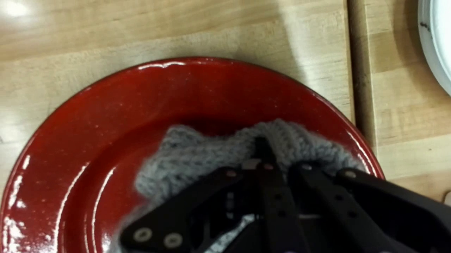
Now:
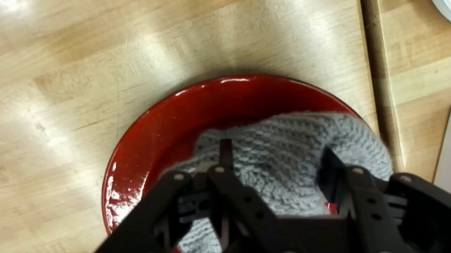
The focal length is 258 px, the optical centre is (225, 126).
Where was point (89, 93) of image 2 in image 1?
[11, 104]
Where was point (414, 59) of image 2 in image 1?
[406, 131]
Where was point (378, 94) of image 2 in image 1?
hidden
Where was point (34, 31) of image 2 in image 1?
out of view
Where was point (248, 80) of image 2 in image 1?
moved
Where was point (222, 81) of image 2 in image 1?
moved
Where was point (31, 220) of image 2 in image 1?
out of view
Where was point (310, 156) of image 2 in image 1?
moved
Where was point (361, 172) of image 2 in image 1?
on the gripper
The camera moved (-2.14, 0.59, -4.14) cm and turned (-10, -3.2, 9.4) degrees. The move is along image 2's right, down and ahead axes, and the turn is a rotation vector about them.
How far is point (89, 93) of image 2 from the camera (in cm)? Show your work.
In image 1: (11, 104)
Lens distortion: small
Corrected for the turn = (11, 104) rotated by (10, 3.2, -9.4) degrees = (26, 93)
Parallax in x = 26 - 89 = -63 px
Pixels from centre = 26 - 225 = -199 px
Depth = (focal length * move right - pixels from centre * move ahead) / parallax = (258 * (-2.14) - (-199) * (-4.14)) / (-63) = (-552.12 - 823.86) / (-63) = -1375.98 / (-63) = 21.8 cm
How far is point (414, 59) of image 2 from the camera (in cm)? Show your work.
In image 1: (406, 131)
Lens distortion: small
Corrected for the turn = (406, 131) rotated by (10, 3.2, -9.4) degrees = (427, 52)
Parallax in x = 427 - 414 = 13 px
Pixels from centre = 427 - 225 = 202 px
Depth = (focal length * move right - pixels from centre * move ahead) / parallax = (258 * (-2.14) - 202 * (-4.14)) / 13 = (-552.12 - (-836.28)) / 13 = 284.16 / 13 = 21.9 cm
